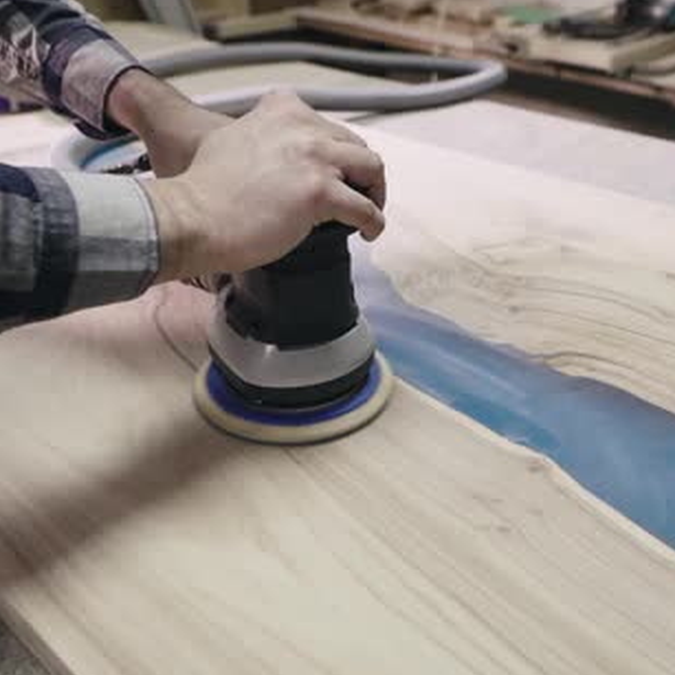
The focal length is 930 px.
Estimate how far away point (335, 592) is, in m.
0.59
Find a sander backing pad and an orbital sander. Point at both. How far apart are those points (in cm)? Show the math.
Sander backing pad: at (291, 418), depth ≈ 71.9 cm
Orbital sander: at (293, 348), depth ≈ 71.9 cm
Gap across the image ≈ 5.4 cm
Depth gap = 71.9 − 71.9 = 0.0 cm
Total distance = √(gap across the image² + depth gap²) = √(5.4² + 0.0²) = 5.4 cm
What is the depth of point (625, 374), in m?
0.79
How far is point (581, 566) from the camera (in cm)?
60.3
